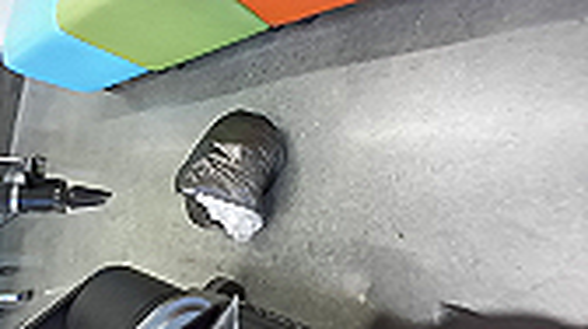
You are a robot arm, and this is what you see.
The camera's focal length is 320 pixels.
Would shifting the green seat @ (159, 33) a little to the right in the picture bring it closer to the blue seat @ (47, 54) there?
no
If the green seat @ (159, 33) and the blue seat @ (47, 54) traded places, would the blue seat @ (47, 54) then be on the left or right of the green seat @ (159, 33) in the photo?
right
